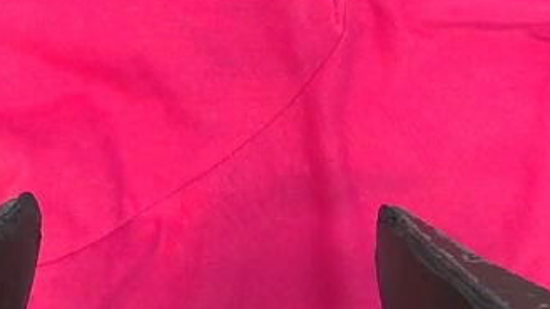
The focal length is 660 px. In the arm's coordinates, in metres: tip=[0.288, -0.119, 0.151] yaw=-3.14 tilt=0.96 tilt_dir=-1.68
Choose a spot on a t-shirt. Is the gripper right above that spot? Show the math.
T-shirt: at (209, 111)
Going straight down, the gripper lands at: (171, 200)
Offset right in the image: about 0.015 m
Offset up in the image: about 0.039 m
Image right, in the arm's axes = (cos(yaw), sin(yaw)) = (cos(-3.14), sin(-3.14)) = (-1.000, -0.002)
Image up, in the arm's axes = (-sin(yaw), cos(yaw)) = (0.002, -1.000)
Move = offset right * image right + offset up * image up = 0.015 * (-1.000, -0.002) + 0.039 * (0.002, -1.000) = (-0.015, -0.039) m
Target = tip + move = (0.288, -0.119) + (-0.015, -0.039) = (0.273, -0.158) m
Length of the move = sqrt((-0.015)^2 + (-0.039)^2) = 0.042 m
Lined up (within 0.02 m)? 0.042 >= 0.02, so no
